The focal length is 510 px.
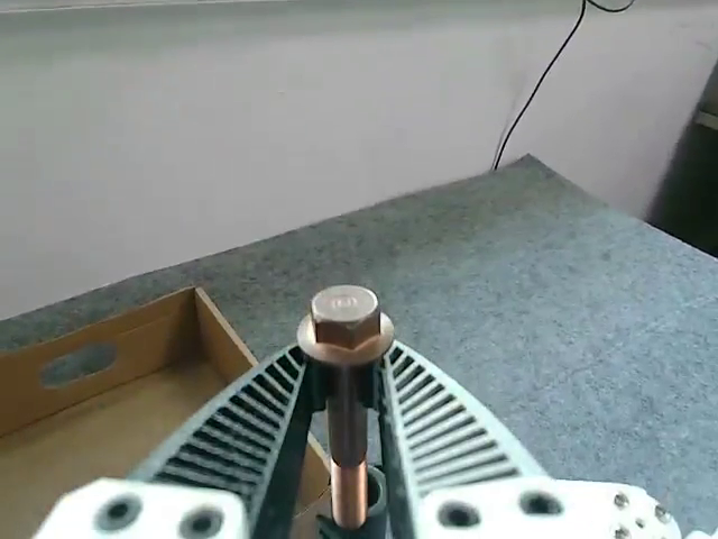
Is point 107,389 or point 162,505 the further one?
point 107,389

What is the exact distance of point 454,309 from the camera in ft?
1.599

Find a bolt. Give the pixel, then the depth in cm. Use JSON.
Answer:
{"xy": [346, 432], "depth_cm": 12.8}

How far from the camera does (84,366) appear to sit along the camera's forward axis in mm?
402

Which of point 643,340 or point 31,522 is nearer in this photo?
point 31,522

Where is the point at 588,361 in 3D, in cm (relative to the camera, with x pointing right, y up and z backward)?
(20.1, -8.0, -44.5)

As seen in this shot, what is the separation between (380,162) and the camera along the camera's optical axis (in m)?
0.596

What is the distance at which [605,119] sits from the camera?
85.7 centimetres

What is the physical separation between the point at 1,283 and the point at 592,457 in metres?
0.481

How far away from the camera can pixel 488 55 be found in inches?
23.98

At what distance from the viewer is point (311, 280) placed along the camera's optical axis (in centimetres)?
50.7

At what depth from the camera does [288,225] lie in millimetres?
561

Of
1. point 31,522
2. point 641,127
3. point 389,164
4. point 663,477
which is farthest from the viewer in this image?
point 641,127

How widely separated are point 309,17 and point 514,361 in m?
0.351

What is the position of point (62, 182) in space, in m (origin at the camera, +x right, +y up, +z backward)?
(-0.235, 0.068, -0.401)

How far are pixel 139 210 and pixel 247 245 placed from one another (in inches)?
4.89

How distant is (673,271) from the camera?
1.853 ft

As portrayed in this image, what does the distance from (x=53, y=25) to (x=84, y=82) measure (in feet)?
0.140
